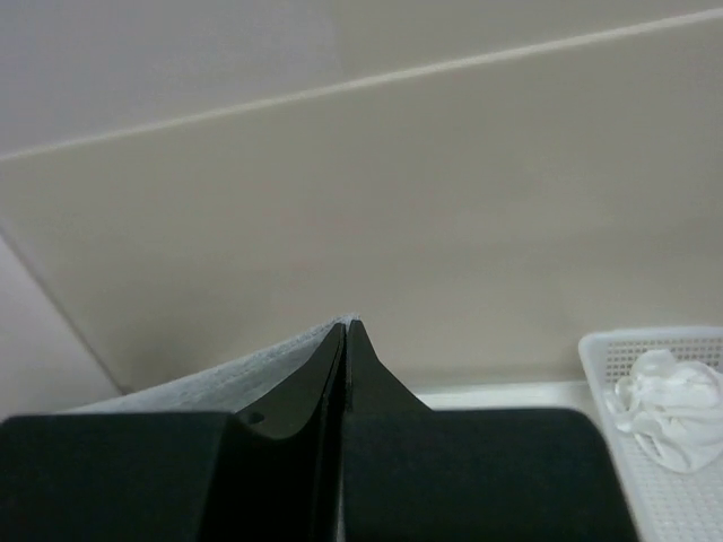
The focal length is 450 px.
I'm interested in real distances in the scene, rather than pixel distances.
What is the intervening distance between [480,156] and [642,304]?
35.0 centimetres

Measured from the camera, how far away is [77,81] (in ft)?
1.926

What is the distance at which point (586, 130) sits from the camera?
51.2 cm

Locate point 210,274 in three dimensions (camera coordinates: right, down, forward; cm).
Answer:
(-25.4, 0.0, 73.8)

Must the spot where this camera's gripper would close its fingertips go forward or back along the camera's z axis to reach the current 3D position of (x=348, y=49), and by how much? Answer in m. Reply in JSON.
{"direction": "forward", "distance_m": 0.364}

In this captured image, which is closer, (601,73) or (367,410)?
(367,410)

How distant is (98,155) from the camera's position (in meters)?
0.640

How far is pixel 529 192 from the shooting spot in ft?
1.865

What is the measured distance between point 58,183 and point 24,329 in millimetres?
324

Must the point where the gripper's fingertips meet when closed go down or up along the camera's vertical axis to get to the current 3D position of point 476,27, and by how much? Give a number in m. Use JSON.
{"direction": "up", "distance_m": 0.288}

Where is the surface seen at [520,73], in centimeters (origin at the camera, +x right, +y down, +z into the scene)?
(17.4, -22.4, 49.0)

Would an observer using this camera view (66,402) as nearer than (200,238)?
No

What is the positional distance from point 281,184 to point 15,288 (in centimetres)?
58.4

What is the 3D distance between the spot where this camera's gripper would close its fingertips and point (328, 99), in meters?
0.458

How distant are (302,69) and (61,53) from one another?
0.321 metres

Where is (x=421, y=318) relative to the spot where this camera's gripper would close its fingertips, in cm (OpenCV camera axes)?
(10.1, 5.3, 58.2)

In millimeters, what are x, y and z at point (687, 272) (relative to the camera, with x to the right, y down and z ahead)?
(453, -3, 614)

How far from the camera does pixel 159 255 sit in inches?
28.85

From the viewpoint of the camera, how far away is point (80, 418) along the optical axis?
3.5 centimetres

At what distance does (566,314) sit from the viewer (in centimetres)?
68.9

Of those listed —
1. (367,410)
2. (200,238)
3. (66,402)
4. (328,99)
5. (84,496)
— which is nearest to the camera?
(84,496)

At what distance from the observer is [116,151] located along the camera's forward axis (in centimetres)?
63.3

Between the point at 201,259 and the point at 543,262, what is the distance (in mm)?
528

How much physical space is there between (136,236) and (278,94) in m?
0.349

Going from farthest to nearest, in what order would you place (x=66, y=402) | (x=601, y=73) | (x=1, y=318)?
(x=66, y=402), (x=1, y=318), (x=601, y=73)

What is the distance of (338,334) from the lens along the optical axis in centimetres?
13.3

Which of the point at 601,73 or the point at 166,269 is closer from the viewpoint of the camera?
the point at 601,73
